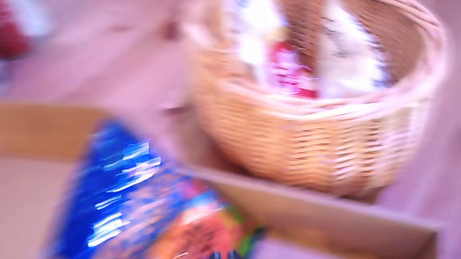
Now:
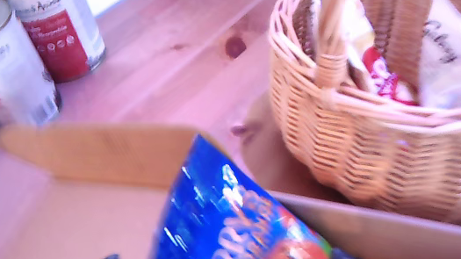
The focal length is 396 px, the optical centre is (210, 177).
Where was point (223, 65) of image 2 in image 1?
[160, 48]
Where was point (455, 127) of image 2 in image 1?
[322, 116]
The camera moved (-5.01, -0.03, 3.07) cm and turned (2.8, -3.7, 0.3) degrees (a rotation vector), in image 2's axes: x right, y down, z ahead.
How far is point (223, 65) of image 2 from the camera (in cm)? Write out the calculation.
Match in image 1: (160, 48)
Lens distortion: small
Corrected for the turn = (160, 48) rotated by (-2.8, 3.7, -0.3) degrees = (186, 70)
Disparity in x = 186 - 223 = -37 px
Pixels from centre = 186 - 210 = -24 px
Depth = (focal length * move right - pixels from centre * move ahead) / disparity = (396 * (-5.01) - (-24) * 3.07) / (-37) = (-1983.96 - (-73.68)) / (-37) = -1910.28 / (-37) = 51.6 cm
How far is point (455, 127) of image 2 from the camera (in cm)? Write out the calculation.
Match in image 1: (322, 116)
Lens distortion: small
Corrected for the turn = (322, 116) rotated by (-2.8, 3.7, -0.3) degrees = (349, 134)
Disparity in x = 349 - 455 = -106 px
Pixels from centre = 349 - 210 = 139 px
Depth = (focal length * move right - pixels from centre * move ahead) / disparity = (396 * (-5.01) - 139 * 3.07) / (-106) = (-1983.96 - 426.73) / (-106) = -2410.69 / (-106) = 22.7 cm
